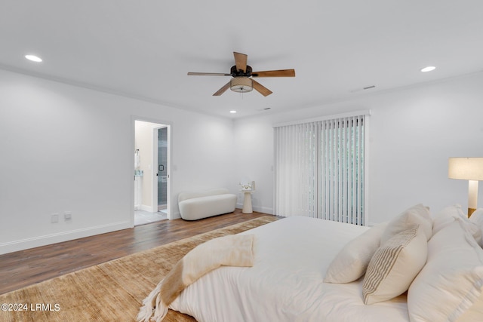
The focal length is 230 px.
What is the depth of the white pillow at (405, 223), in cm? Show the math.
Opposite edges: (382, 234), (432, 233)
Real size ≈ 32.1 cm
Size in the image = sqrt((432 - 382)^2 + (234 - 233)^2) = 50 px
Distance = focal length * real size / size in the image = 230 * 32.1 / 50 = 147.7 cm
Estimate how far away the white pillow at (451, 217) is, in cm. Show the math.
Opposite edges: (433, 218), (482, 232)
Real size ≈ 38.3 cm
Size in the image = sqrt((482 - 433)^2 + (232 - 218)^2) = 51 px
Distance = focal length * real size / size in the image = 230 * 38.3 / 51 = 172.7 cm
